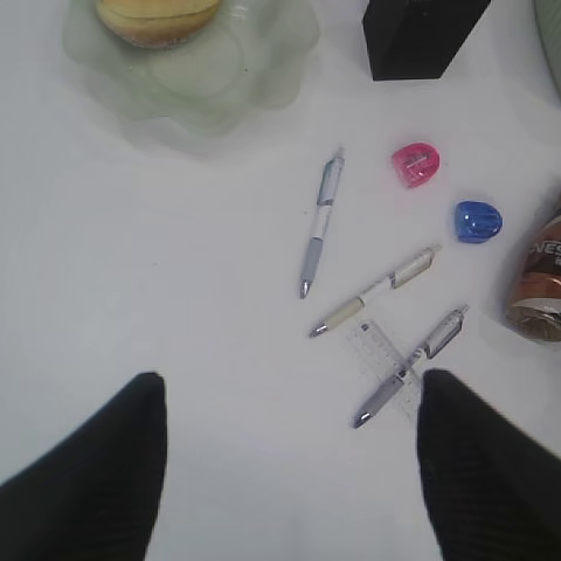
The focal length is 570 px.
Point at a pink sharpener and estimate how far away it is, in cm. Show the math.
Pixel: (417, 160)
Endpoints: (397, 173), (437, 153)
Size in the image = sqrt((437 - 397)^2 + (173 - 153)^2) = 45 px
Real size ≈ 4.0 cm
Depth = focal length * real size / size in the image = 570 * 4.0 / 45 = 50.7 cm
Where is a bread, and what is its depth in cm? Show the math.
Pixel: (153, 23)
Endpoints: (104, 23), (206, 23)
Size in the image = 206 - 104 = 102 px
Real size ≈ 9.1 cm
Depth = focal length * real size / size in the image = 570 * 9.1 / 102 = 50.9 cm
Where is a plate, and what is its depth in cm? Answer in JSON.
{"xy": [241, 64], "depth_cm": 54.8}
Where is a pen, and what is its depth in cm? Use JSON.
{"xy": [420, 263], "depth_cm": 51.1}
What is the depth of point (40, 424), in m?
0.443
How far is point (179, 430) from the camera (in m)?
0.454
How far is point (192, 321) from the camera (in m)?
0.479
